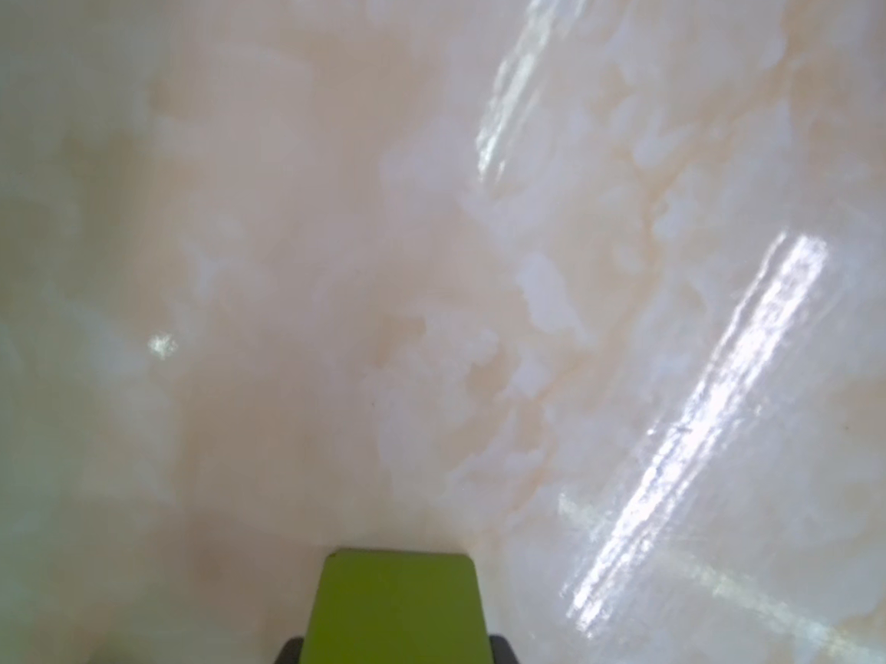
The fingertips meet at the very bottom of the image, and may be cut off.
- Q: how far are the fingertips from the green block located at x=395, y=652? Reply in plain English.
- Distance from the fingertips to the green block located at x=395, y=652: 1.9 cm.
